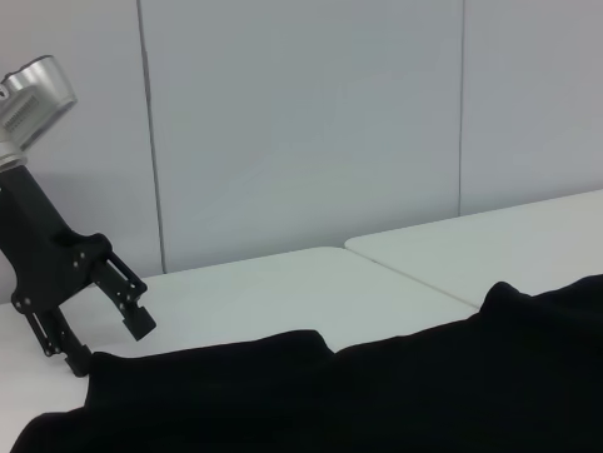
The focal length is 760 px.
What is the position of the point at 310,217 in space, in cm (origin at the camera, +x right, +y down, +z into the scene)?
(1.1, -1.1, 89.2)

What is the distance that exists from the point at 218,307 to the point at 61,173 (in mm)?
218

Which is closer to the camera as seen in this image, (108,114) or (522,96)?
(108,114)

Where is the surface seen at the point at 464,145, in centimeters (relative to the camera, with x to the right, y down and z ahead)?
(20.5, -10.2, 96.2)

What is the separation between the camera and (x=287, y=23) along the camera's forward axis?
813mm

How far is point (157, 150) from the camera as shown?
79.0 cm

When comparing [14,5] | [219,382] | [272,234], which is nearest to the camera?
[219,382]

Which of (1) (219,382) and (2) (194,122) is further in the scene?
(2) (194,122)

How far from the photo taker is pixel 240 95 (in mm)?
813

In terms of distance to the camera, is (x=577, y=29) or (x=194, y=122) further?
(x=577, y=29)

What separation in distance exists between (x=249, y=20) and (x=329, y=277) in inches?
11.12

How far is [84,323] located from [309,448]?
29.7 cm

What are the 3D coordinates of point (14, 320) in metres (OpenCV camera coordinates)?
(-0.256, 0.084, 0.673)

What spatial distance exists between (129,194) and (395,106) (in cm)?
33.2

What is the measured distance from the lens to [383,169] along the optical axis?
918mm

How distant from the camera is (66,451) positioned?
0.433 m

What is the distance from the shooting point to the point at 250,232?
0.863 meters

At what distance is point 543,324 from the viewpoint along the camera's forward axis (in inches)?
23.58

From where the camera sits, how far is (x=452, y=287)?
713 mm

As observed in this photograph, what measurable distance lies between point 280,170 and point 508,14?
1.139 feet

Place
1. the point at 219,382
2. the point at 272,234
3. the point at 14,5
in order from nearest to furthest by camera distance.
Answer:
the point at 219,382 → the point at 14,5 → the point at 272,234

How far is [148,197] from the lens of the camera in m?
0.799

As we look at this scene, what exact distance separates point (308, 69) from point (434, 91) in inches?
6.83
